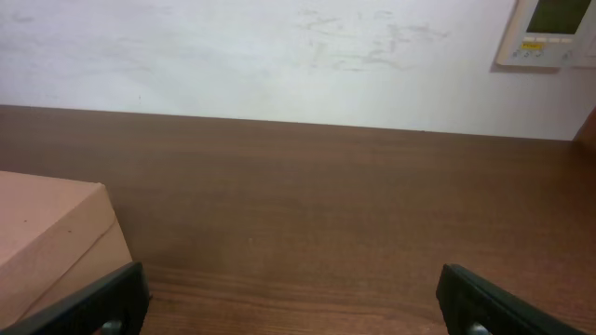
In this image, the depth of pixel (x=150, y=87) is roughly 611 mm.
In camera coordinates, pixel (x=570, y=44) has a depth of 515 mm.
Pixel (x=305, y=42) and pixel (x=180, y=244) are 411 mm apart.
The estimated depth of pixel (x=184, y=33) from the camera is 556 mm.
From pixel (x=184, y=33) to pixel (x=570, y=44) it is 679 mm.
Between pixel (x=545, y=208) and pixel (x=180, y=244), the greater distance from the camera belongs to pixel (x=545, y=208).
